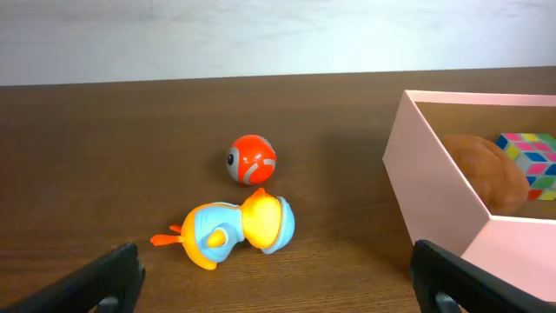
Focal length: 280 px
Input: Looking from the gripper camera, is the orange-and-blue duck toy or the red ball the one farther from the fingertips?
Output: the red ball
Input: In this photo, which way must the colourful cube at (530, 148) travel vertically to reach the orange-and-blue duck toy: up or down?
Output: down
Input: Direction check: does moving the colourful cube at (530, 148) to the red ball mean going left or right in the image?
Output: left
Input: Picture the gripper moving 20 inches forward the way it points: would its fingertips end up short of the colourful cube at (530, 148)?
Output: no
